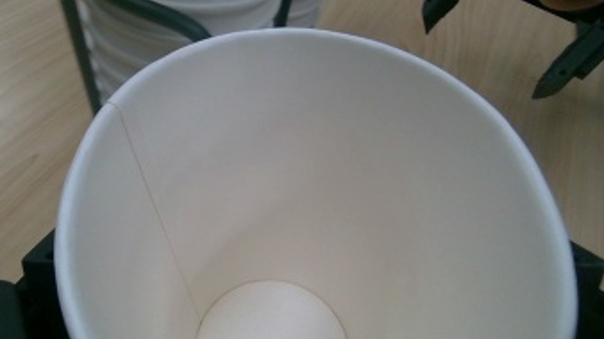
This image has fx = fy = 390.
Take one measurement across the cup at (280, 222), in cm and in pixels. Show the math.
Physical span ≈ 8.3 cm
Endpoints: (58, 222), (562, 222)
Span in the image = 562 - 58 = 504 px
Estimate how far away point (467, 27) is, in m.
0.403
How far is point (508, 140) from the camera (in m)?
0.071
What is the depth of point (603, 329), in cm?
6.2
